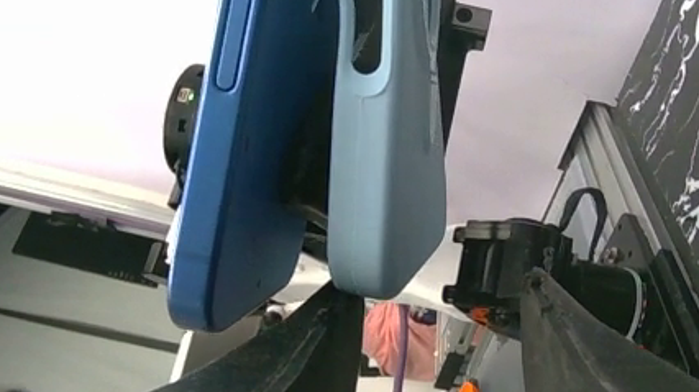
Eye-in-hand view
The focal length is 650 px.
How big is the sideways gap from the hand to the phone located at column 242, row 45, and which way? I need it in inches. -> 1.2 inches to the left
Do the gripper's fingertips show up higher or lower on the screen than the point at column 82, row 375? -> higher
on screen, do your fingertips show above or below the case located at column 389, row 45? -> below
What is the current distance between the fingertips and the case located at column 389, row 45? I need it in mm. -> around 64 millimetres
